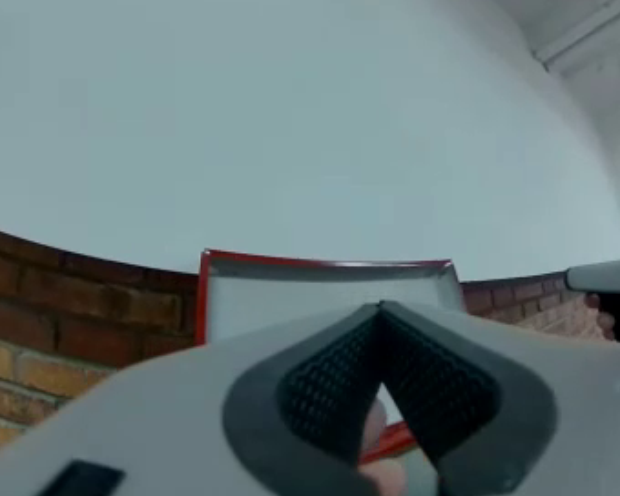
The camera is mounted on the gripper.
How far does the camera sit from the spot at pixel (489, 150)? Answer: Its depth is about 23.3 inches.
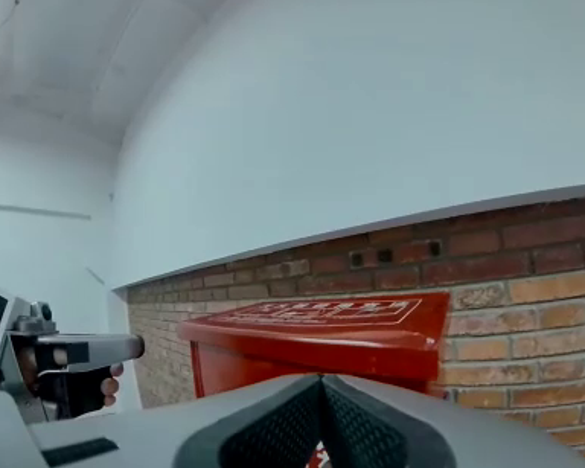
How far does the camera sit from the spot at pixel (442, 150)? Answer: Its depth is about 13.9 inches.
